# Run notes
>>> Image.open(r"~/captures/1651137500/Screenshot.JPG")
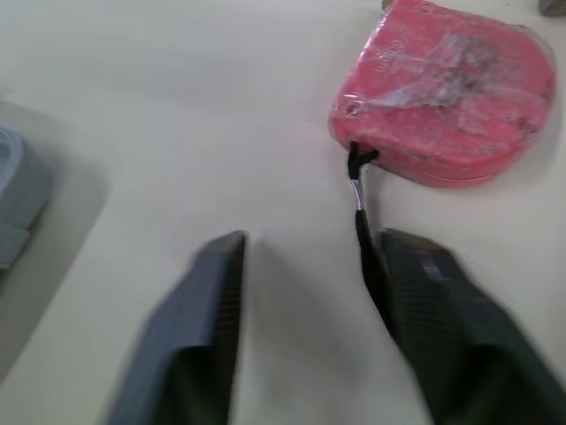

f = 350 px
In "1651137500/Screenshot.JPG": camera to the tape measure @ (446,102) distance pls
10 cm
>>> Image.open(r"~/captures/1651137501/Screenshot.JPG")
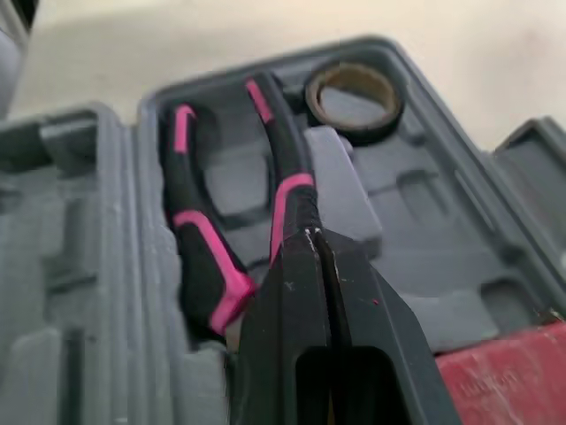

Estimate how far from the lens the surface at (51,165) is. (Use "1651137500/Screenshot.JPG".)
12 cm
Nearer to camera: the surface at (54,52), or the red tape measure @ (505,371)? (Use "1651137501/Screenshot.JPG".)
the red tape measure @ (505,371)
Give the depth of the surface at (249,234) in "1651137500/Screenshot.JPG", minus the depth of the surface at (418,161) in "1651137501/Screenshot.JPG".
-3 cm
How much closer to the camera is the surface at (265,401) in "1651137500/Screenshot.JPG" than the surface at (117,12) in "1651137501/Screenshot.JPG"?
14 cm
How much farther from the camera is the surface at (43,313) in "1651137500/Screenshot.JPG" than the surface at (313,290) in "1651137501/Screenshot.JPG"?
4 cm
